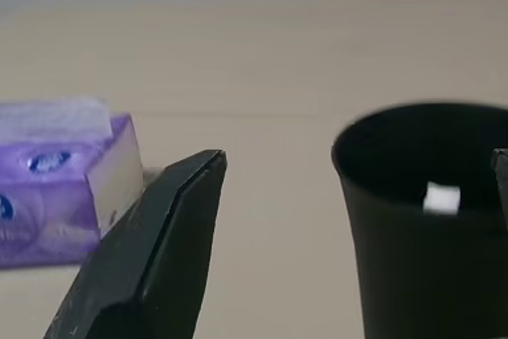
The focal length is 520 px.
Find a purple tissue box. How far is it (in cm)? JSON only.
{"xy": [11, 204], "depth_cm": 29.5}
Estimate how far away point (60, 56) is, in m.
0.771
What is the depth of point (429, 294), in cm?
16.0
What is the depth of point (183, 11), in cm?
103.7
